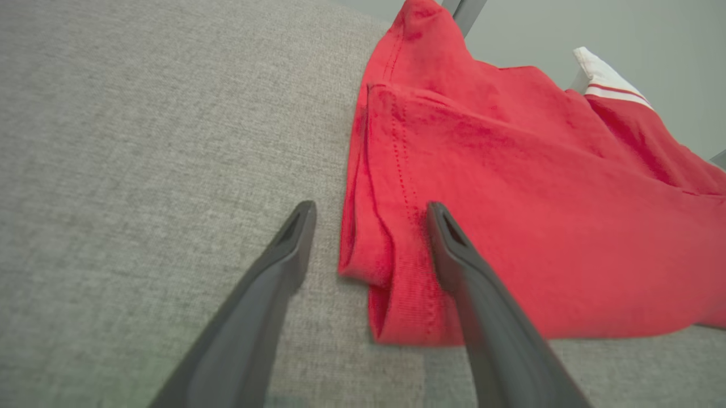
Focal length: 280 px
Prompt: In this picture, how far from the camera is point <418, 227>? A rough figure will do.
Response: 10 centimetres

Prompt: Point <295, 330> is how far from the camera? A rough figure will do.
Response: 8 centimetres

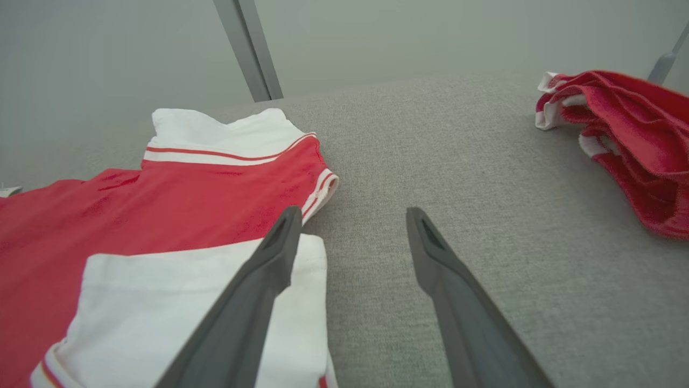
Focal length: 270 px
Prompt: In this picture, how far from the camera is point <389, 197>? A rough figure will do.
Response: 18 centimetres

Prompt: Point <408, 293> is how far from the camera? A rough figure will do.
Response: 14 centimetres

